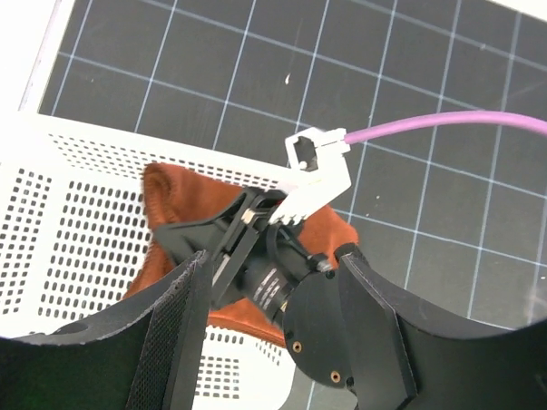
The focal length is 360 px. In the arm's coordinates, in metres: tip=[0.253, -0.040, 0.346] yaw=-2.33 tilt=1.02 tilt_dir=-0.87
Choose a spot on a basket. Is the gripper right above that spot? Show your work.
Basket: at (71, 236)
Where the gripper would land: (251, 264)
Offset right in the picture ≈ -0.204 m
Offset up in the picture ≈ 0.036 m
Picture right, in the arm's axes = (cos(yaw), sin(yaw)) = (cos(-2.33), sin(-2.33)) = (-0.688, -0.725)
Picture up, in the arm's axes = (-sin(yaw), cos(yaw)) = (0.725, -0.688)
Move = offset right × picture right + offset up × picture up = -0.204 × (-0.688, -0.725) + 0.036 × (0.725, -0.688) = (0.166, 0.123) m
New position = tip + move = (0.253, -0.040) + (0.166, 0.123) = (0.419, 0.083) m
Distance to move = √(0.166² + 0.123²) = 0.207 m
Lined up (within 0.02 m)? 0.207 ≥ 0.02, so no
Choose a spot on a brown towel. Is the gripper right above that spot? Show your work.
Brown towel: at (180, 195)
Where the gripper would land: (251, 264)
Offset right in the picture ≈ -0.058 m
Offset up in the picture ≈ 0.064 m
Picture right, in the arm's axes = (cos(yaw), sin(yaw)) = (cos(-2.33), sin(-2.33)) = (-0.688, -0.725)
Picture up, in the arm's axes = (-sin(yaw), cos(yaw)) = (0.725, -0.688)
Move = offset right × picture right + offset up × picture up = -0.058 × (-0.688, -0.725) + 0.064 × (0.725, -0.688) = (0.086, -0.002) m
New position = tip + move = (0.253, -0.040) + (0.086, -0.002) = (0.339, -0.042) m
Distance to move = √(0.086² + (-0.002)²) = 0.086 m
Lined up (within 0.02 m)? 0.086 ≥ 0.02, so no
